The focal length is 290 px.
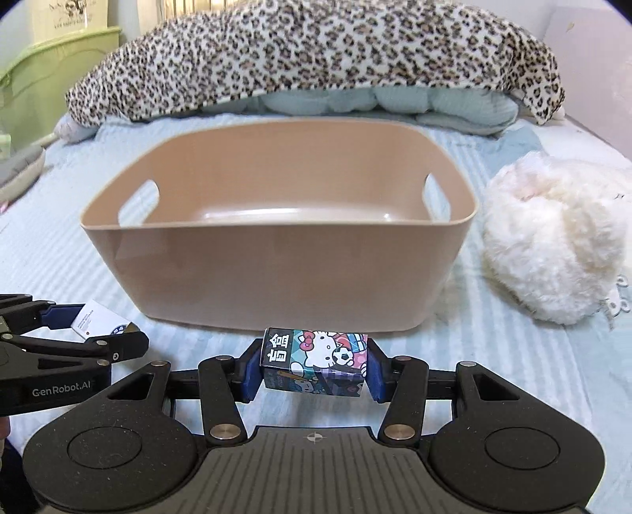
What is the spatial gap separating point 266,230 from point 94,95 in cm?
103.5

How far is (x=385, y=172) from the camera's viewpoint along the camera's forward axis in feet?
1.035

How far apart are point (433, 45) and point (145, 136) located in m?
0.761

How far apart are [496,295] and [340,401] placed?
187mm

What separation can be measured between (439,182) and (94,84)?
109.5 cm

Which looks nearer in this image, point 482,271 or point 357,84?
point 482,271

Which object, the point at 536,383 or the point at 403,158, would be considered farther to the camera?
the point at 403,158

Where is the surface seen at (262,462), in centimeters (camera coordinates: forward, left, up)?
(4.9, 1.0, -3.6)

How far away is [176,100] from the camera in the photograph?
2.174 feet

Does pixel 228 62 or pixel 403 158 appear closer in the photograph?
pixel 403 158

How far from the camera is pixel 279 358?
0.118 m

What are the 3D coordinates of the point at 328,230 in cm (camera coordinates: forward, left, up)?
(14.9, -0.7, 2.4)

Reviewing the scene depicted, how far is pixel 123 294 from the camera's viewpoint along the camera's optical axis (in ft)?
0.878

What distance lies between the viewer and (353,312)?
20.4cm

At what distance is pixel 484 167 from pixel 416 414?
569 mm

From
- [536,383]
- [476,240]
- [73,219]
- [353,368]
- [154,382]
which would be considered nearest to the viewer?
[154,382]

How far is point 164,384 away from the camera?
75mm

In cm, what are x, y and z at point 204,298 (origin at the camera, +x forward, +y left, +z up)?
(20.2, 7.8, -1.5)

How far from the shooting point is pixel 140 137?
2.105ft

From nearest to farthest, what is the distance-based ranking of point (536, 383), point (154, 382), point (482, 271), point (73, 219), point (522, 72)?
1. point (154, 382)
2. point (536, 383)
3. point (482, 271)
4. point (73, 219)
5. point (522, 72)

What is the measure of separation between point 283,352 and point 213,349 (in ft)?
0.430

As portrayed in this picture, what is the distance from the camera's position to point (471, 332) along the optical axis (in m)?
0.230

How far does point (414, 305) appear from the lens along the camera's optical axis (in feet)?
0.657
